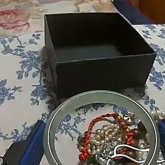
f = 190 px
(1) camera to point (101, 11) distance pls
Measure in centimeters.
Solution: 119 centimeters
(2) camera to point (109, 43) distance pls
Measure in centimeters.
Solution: 34 centimeters
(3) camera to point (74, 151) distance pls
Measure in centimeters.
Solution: 19 centimeters
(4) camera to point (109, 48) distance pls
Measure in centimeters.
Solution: 33 centimeters
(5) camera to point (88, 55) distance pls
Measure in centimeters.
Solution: 31 centimeters
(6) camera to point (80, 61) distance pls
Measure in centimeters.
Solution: 21 centimeters
